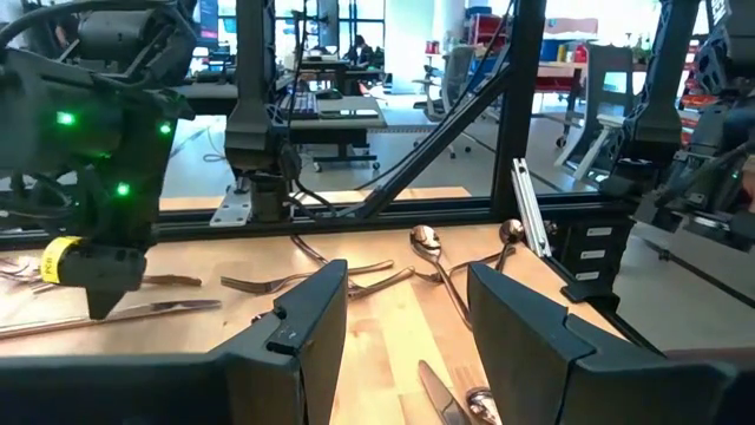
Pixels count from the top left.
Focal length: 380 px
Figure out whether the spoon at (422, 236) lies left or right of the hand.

Right

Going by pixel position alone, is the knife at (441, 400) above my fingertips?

No

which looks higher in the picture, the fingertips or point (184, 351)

The fingertips

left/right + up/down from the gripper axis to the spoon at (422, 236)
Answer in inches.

1.8 in to the right and 5.8 in down

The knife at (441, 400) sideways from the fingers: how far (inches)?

1.5 in to the right

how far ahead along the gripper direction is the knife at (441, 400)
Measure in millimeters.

About 134 mm

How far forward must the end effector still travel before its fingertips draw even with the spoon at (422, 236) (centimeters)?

About 38.4 cm

